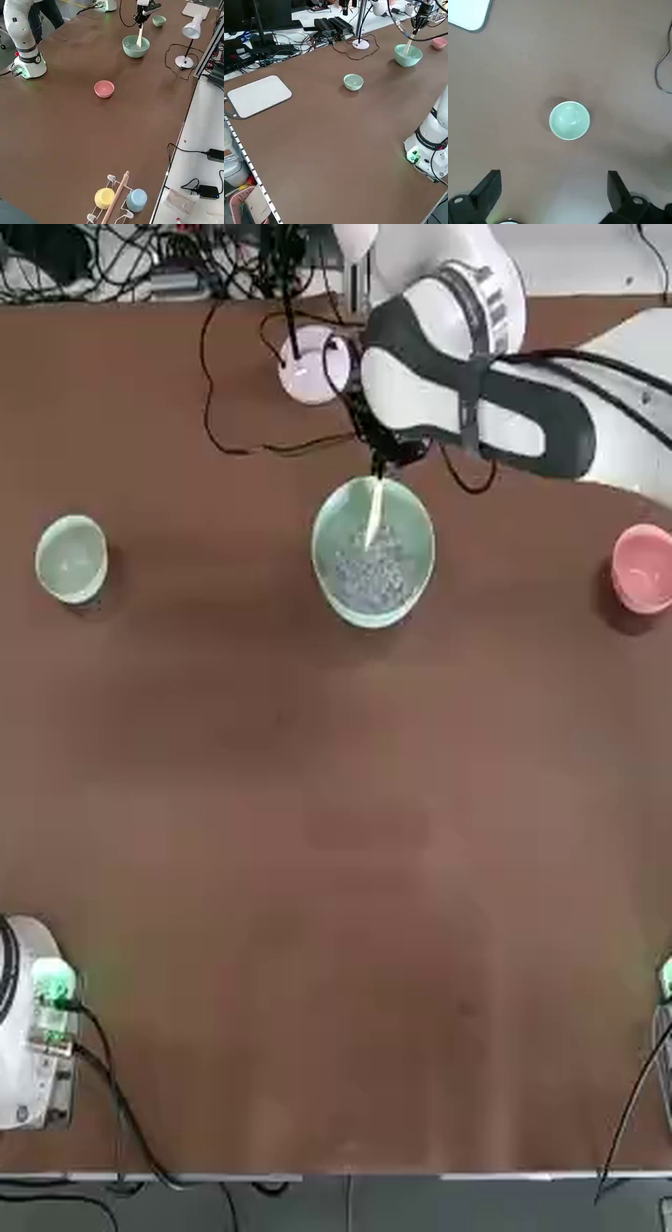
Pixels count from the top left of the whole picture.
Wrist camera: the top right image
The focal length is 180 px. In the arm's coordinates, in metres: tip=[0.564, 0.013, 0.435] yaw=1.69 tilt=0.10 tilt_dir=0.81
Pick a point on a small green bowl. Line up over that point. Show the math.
Small green bowl: at (569, 120)
Where the gripper would land: (555, 102)
Gap right in the image: about 0.044 m
Gap up in the image: about -0.060 m
Image right, in the arm's axes = (cos(yaw), sin(yaw)) = (cos(1.69), sin(1.69)) = (-0.119, 0.993)
Image up, in the arm's axes = (-sin(yaw), cos(yaw)) = (-0.993, -0.119)
Move = gap right * image right + gap up * image up = 0.044 * (-0.119, 0.993) + (-0.060) * (-0.993, -0.119) = (0.054, 0.051) m
Target = tip + move = (0.564, 0.013) + (0.054, 0.051) = (0.618, 0.064) m
Length of the move = sqrt(0.054^2 + 0.051^2) = 0.074 m
Lined up to begin with (within 0.02 m)? 0.074 >= 0.02, so no
